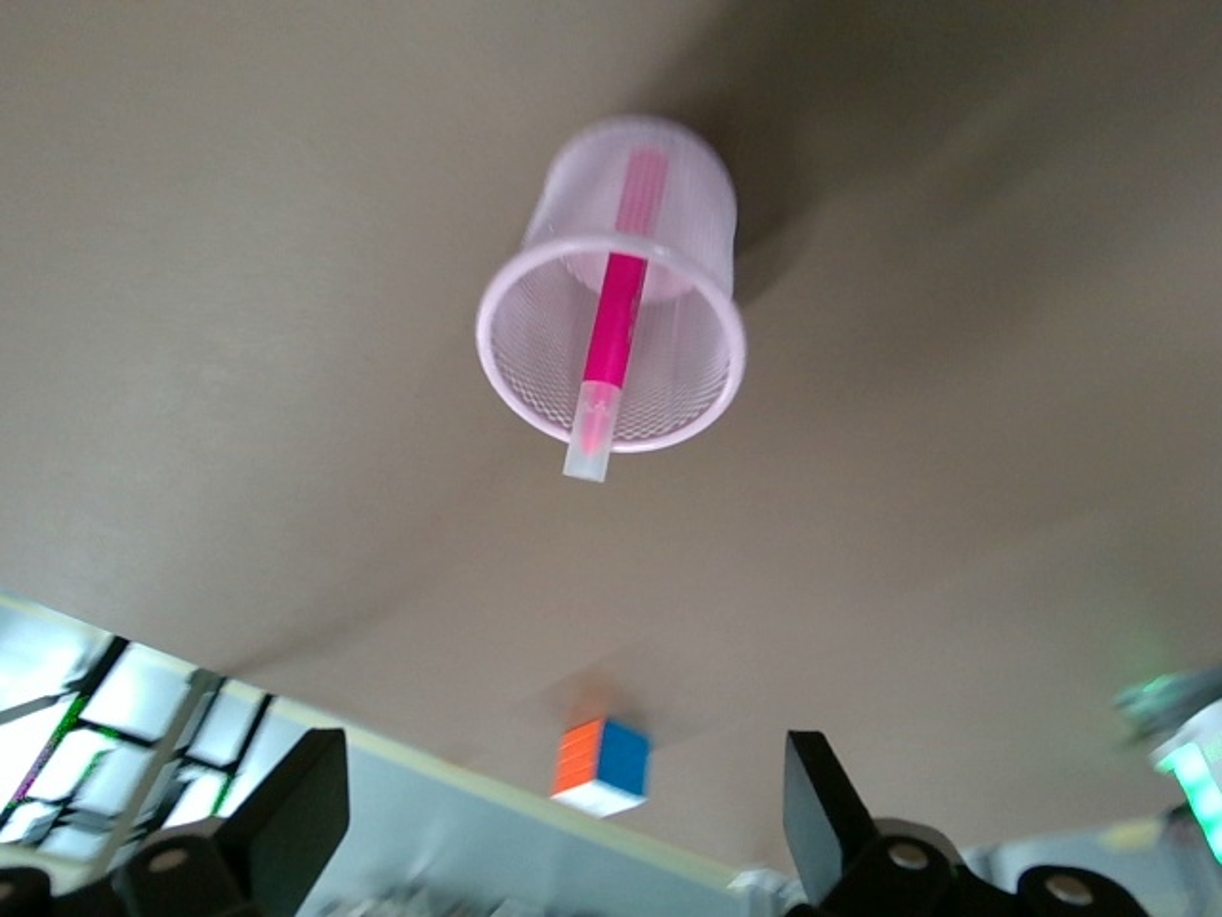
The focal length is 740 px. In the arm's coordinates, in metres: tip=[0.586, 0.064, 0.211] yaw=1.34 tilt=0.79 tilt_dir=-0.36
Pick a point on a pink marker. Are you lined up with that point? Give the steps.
Pink marker: pixel (617, 316)
Spot straight below the gripper: (636, 307)
Gap right in the image ≈ -0.006 m
Gap up in the image ≈ -0.001 m
Image right, in the arm's axes = (cos(yaw), sin(yaw)) = (cos(1.34), sin(1.34)) = (0.229, 0.973)
Image up, in the arm's axes = (-sin(yaw), cos(yaw)) = (-0.973, 0.229)
Move = gap right · image right + gap up · image up = -0.006 · (0.229, 0.973) + (-0.001) · (-0.973, 0.229) = (0.000, -0.006) m
Goal = tip + move = (0.586, 0.064) + (0.000, -0.006) = (0.586, 0.058) m
Distance to move = √(0.000² + (-0.006)²) = 0.006 m
Lined up (within 0.02 m)? 0.006 < 0.02, so yes
